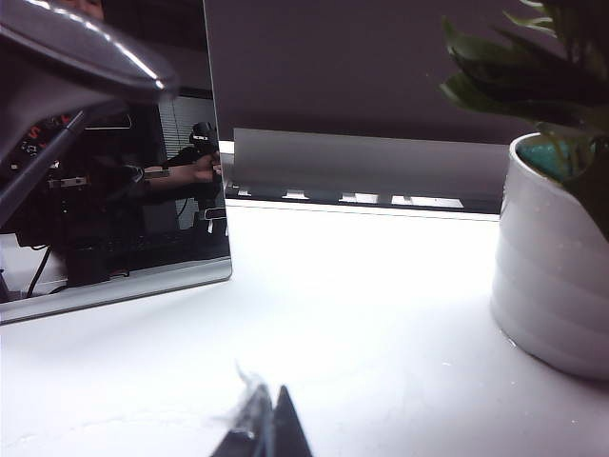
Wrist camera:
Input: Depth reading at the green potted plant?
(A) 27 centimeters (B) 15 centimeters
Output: A
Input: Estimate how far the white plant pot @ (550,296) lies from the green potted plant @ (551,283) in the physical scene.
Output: 1 centimeter
